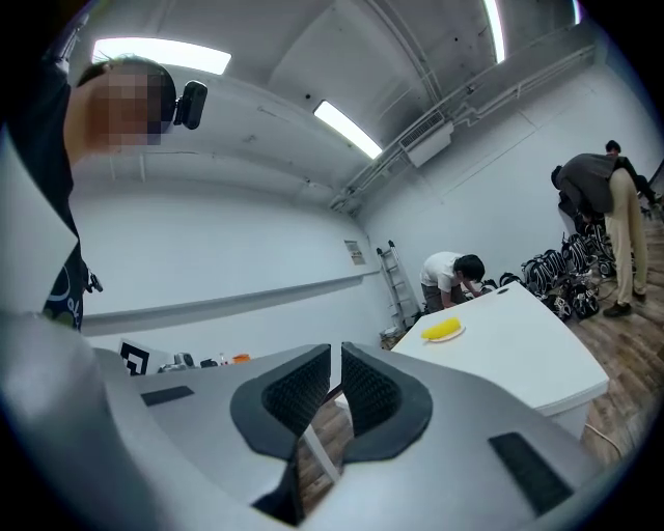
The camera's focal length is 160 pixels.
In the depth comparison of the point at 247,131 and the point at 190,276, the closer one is the point at 190,276.
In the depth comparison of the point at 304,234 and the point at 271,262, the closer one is the point at 271,262.
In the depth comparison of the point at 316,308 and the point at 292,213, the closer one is the point at 316,308.
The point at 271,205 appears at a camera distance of two hundred twenty-eight centimetres.
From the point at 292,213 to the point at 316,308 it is one hundred fifty-nine centimetres.
